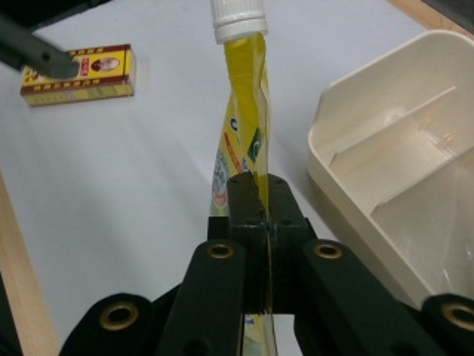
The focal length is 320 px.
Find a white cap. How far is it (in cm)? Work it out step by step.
Position in the image: (246, 15)
Edges: (213, 22), (264, 15)
Span in pixels = √((264 − 213)² + (22 − 15)²) = 51 px
Real span ≈ 1.5 cm
Distance = focal length × real span / span in pixels = 320 × 1.5 / 51 = 9.4 cm
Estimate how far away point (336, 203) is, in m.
0.273
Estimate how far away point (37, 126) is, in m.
0.354
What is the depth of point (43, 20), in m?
1.261
